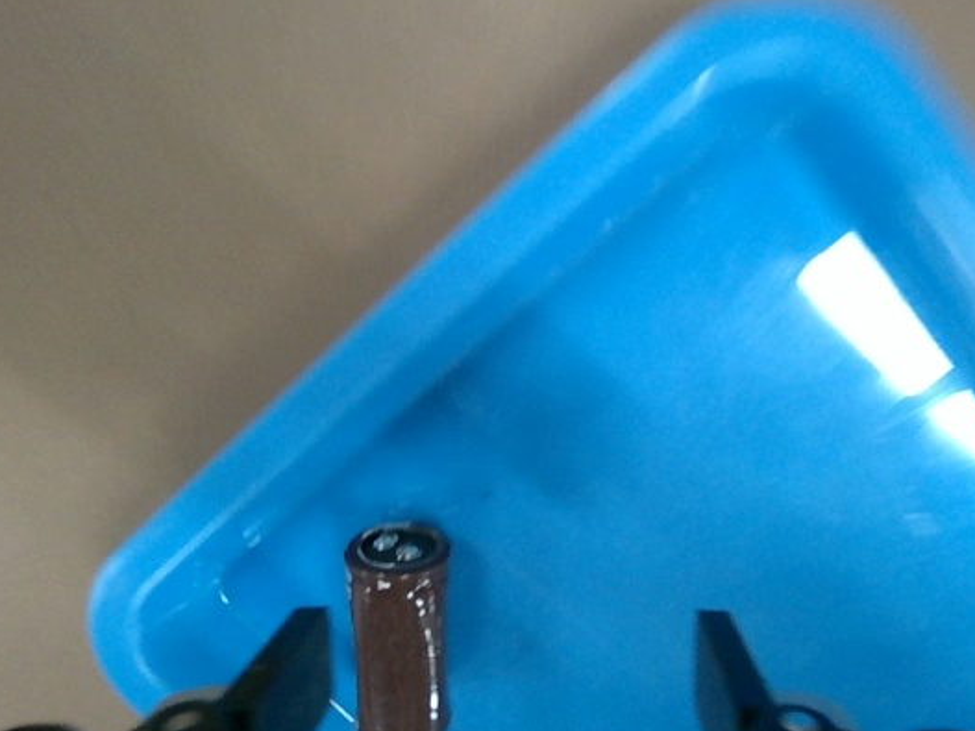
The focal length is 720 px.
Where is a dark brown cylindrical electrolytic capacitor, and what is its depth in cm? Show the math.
Pixel: (396, 563)
Edges: (356, 638), (443, 638)
Size in pixels = 443 - 356 = 87 px
Actual size ≈ 2.4 cm
Distance from the camera = focal length × actual size / size in pixels = 720 × 2.4 / 87 = 19.9 cm
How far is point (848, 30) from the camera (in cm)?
14.3
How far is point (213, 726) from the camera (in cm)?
10.7
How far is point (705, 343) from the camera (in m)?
0.19
